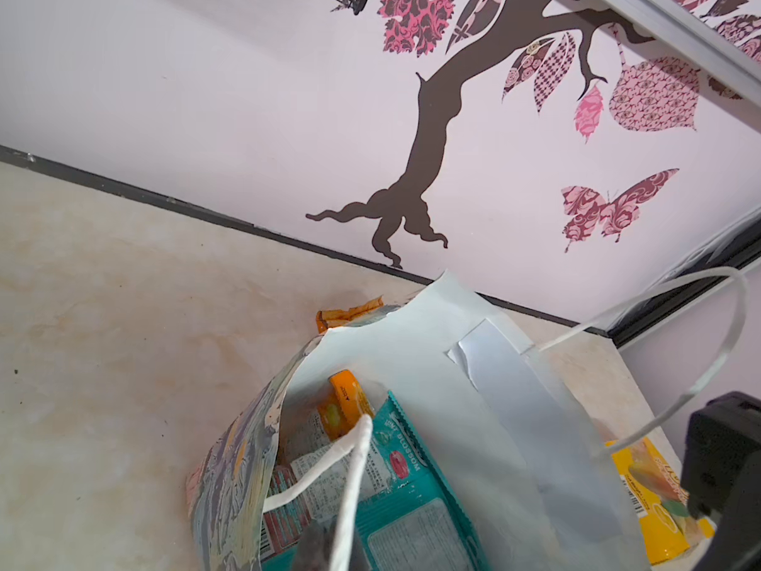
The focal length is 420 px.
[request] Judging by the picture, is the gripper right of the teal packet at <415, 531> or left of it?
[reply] left
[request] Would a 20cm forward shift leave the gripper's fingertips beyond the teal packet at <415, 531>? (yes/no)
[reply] yes
